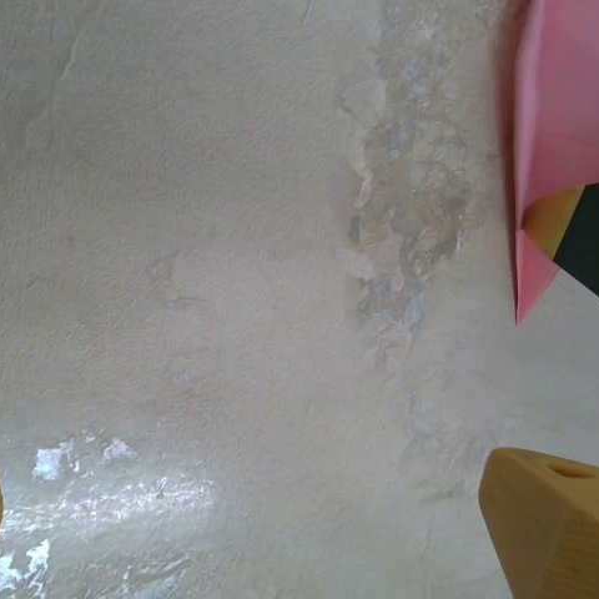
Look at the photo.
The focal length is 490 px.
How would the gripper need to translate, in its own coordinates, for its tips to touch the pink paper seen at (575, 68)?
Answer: I'd say 187mm right, 69mm up and 225mm forward.
